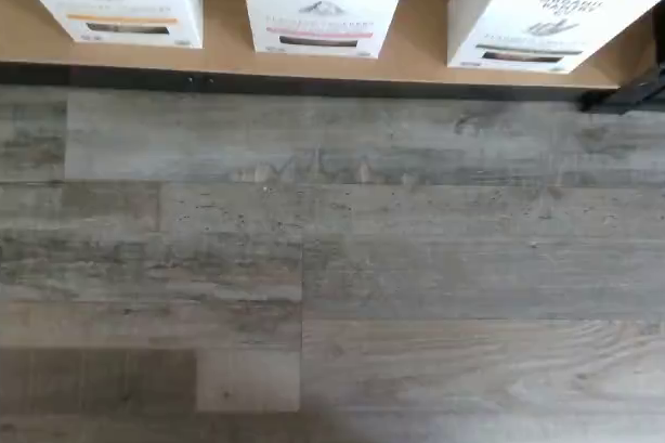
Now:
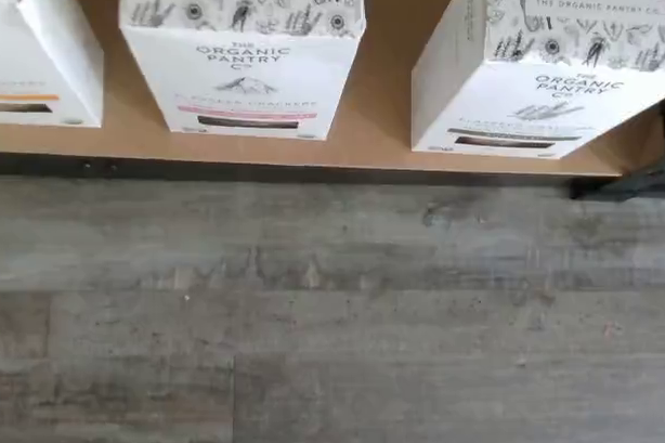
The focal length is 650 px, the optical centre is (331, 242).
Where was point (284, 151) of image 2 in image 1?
[344, 67]
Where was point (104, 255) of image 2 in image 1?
[200, 153]
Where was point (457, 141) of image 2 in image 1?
[484, 56]
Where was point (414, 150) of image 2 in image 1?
[449, 65]
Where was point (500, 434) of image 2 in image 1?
[514, 300]
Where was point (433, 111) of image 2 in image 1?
[464, 29]
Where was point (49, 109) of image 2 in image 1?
[167, 32]
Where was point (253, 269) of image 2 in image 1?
[317, 167]
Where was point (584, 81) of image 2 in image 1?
[577, 1]
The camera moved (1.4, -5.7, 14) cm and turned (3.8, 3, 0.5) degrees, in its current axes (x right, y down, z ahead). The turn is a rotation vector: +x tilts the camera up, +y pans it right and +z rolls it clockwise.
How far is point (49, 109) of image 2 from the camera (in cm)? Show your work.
Same point in image 1: (167, 32)
Lens distortion: small
With the camera's turn undone = (167, 32) rotated by (-3.8, -3, -0.5) degrees = (132, 78)
Shift in x = 132 − 49 = 83 px
Pixels from centre = 132 − 331 = -199 px
Depth = (focal length × move right − pixels from centre × move ahead) ÷ shift = (650 × 1.4 − (-199) × 14) ÷ 83 = (910 − (-2786)) ÷ 83 = 3696 ÷ 83 = 44.5 cm
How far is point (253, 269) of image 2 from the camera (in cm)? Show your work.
Same point in image 1: (317, 167)
Lens distortion: small
With the camera's turn undone = (317, 167) rotated by (-3.8, -3, -0.5) degrees = (283, 211)
Shift in y = 211 − 269 = -58 px
Pixels from centre = 211 − 242 = -31 px
Depth = (focal length × move down − pixels from centre × move ahead) ÷ shift = (650 × (-5.7) − (-31) × 14) ÷ (-58) = (-3705 − (-434)) ÷ (-58) = -3271 ÷ (-58) = 56.4 cm
